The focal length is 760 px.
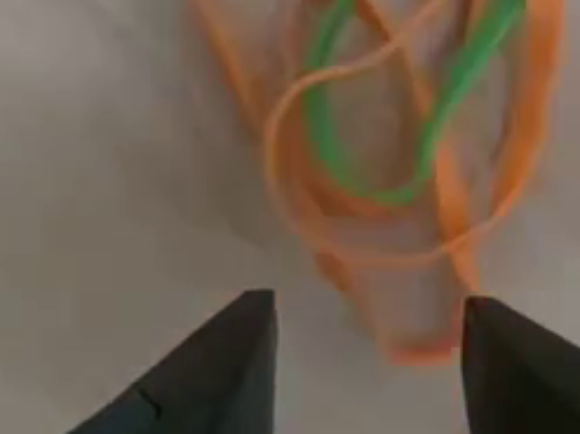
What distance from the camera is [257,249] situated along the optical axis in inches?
5.74

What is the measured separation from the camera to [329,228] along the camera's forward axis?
14.5 centimetres

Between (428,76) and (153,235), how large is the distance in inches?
2.32

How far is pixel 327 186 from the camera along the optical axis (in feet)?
0.469

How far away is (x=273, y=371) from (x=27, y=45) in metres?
0.076

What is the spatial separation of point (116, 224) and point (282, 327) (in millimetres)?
38

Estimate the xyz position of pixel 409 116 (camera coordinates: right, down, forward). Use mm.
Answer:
(22, -19, 140)

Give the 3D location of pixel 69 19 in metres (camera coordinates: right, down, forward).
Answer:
(-0.039, -0.035, 0.133)

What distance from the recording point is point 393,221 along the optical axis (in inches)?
5.72

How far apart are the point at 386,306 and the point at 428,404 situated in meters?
0.024

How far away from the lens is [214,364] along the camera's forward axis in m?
0.081

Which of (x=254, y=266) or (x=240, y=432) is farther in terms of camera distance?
(x=254, y=266)

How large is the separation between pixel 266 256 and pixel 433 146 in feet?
0.124

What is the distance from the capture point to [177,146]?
0.459ft

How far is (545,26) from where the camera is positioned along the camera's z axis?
0.444 feet

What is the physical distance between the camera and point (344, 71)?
5.39 inches

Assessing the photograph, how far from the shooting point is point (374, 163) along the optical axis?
14.2cm

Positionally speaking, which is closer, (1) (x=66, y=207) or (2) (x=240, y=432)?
(2) (x=240, y=432)

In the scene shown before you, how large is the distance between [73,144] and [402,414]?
0.276 ft

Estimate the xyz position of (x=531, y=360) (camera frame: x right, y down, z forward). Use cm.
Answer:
(2.6, 1.6, 8.3)

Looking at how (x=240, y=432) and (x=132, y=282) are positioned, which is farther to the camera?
(x=132, y=282)
